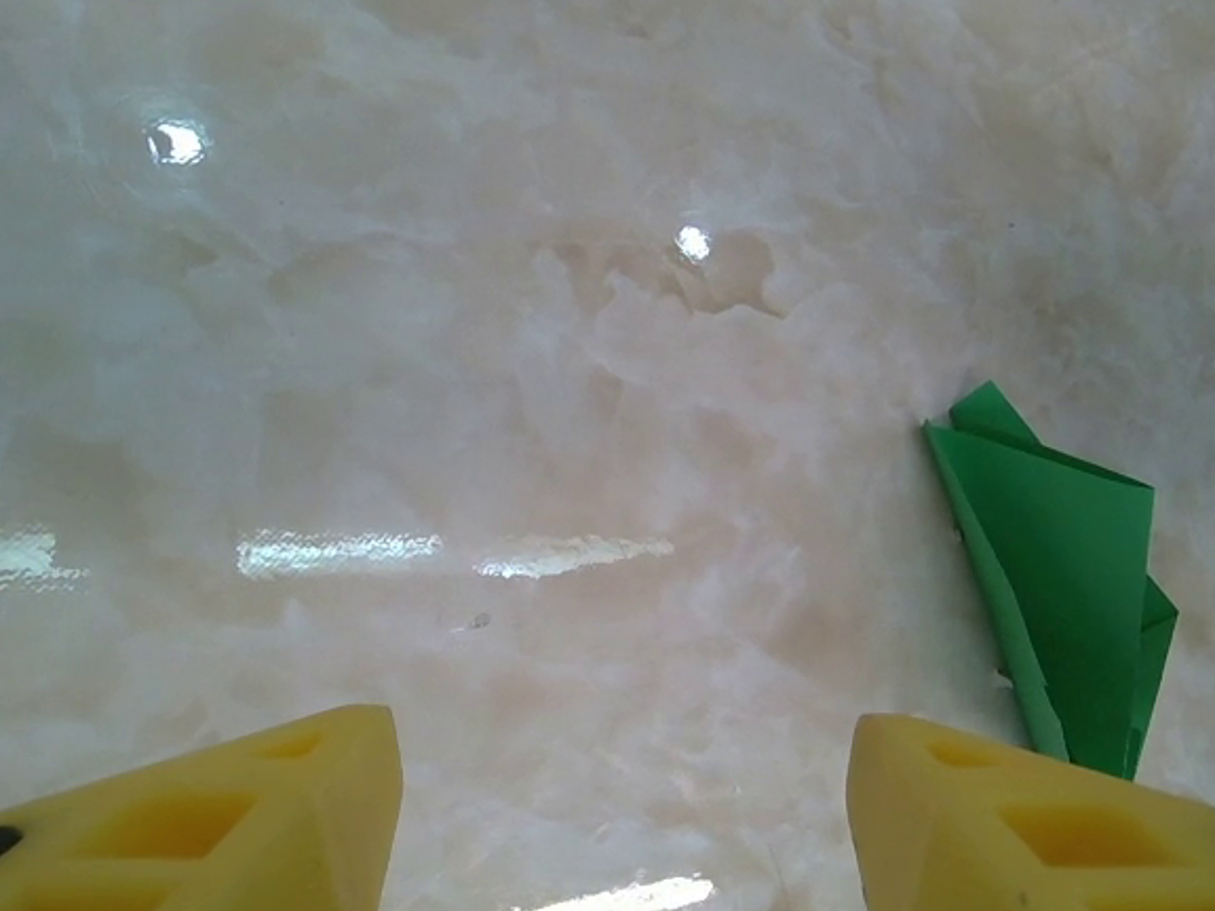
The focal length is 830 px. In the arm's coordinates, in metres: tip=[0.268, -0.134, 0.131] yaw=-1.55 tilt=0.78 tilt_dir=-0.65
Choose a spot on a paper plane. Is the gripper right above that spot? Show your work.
Paper plane: pixel (1055, 570)
Where the gripper would land: (357, 646)
Gap right in the image ~ 0.209 m
Gap up in the image ~ 0.018 m
Image right, in the arm's axes = (cos(yaw), sin(yaw)) = (cos(-1.55), sin(-1.55)) = (0.021, -1.000)
Image up, in the arm's axes = (-sin(yaw), cos(yaw)) = (1.000, 0.021)
Move = gap right * image right + gap up * image up = 0.209 * (0.021, -1.000) + 0.018 * (1.000, 0.021) = (0.022, -0.209) m
Goal = tip + move = (0.268, -0.134) + (0.022, -0.209) = (0.290, -0.343) m
Distance to move = sqrt(0.022**2 + (-0.209)**2) = 0.210 m
Lined up (within 0.02 m)? 0.210 >= 0.02, so no
